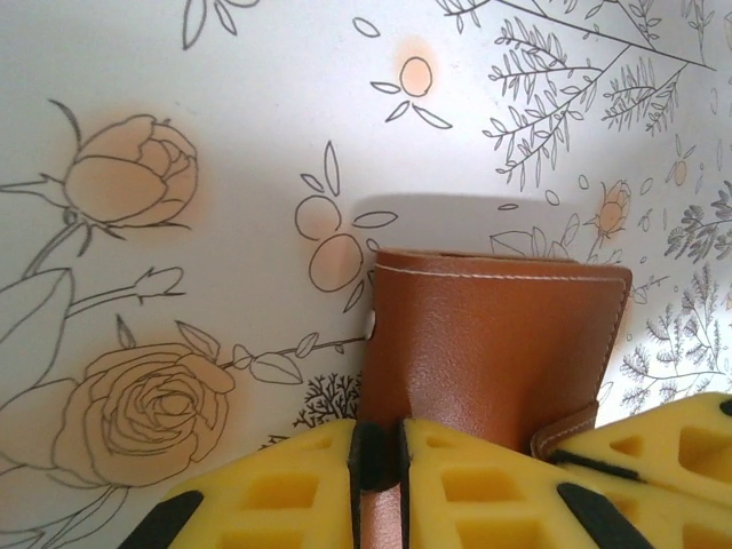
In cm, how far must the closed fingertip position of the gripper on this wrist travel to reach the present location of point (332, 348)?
2.1

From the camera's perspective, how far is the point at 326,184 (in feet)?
0.283

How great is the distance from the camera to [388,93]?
90mm

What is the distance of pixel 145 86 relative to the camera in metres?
0.066

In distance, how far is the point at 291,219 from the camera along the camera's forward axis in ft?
0.273

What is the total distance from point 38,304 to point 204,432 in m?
0.035

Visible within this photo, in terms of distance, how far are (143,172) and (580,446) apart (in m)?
0.100

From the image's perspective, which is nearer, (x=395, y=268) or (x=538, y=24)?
(x=395, y=268)

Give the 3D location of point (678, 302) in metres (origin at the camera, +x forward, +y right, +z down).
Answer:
(0.189, 0.133, 0.012)

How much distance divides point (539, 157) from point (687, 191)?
9.7 centimetres

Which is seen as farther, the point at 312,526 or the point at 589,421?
the point at 589,421

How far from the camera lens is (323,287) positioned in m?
0.090

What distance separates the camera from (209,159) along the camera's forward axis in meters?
0.073

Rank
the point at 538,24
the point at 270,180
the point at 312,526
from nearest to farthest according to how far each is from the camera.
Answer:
1. the point at 312,526
2. the point at 270,180
3. the point at 538,24

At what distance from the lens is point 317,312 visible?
9.0 cm

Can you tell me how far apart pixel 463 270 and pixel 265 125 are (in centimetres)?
4.6

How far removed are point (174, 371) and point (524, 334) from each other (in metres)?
0.072

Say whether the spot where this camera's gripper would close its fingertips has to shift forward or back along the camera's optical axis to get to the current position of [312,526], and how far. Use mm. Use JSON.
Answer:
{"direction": "back", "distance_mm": 39}

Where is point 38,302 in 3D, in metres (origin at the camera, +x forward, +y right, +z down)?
(0.064, -0.048, 0.004)

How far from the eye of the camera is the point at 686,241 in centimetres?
18.3

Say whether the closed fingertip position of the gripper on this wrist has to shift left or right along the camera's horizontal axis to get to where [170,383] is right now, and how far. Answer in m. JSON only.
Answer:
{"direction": "left", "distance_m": 0.036}

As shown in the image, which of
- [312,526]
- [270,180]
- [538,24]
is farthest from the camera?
[538,24]

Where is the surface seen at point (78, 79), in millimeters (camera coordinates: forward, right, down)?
(62, -41, -27)

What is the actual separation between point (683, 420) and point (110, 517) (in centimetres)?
11.4

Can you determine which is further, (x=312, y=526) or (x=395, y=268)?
(x=395, y=268)

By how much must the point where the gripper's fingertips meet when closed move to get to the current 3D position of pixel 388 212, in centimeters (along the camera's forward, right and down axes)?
(0.2, 0.2, -4.8)

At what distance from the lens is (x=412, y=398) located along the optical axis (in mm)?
91
